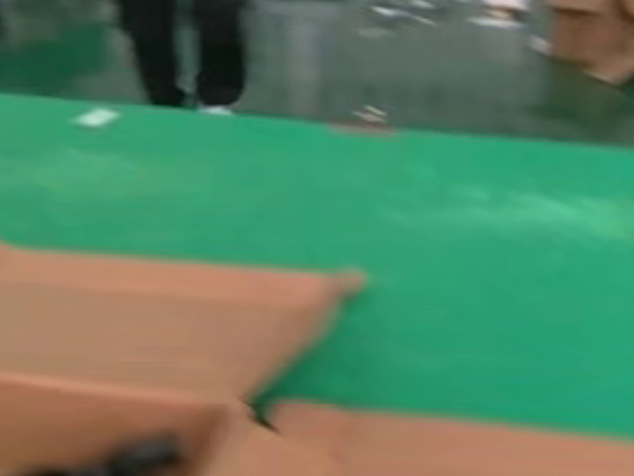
3D dist pixel (390, 129) to pixel (555, 155): 0.183 meters
Distance (pixel (425, 397), pixel (595, 225)): 0.298 meters
pixel (495, 59) range from camera: 4.201 meters
greater camera distance (pixel (595, 225), pixel (555, 155)): Pixel (555, 155)
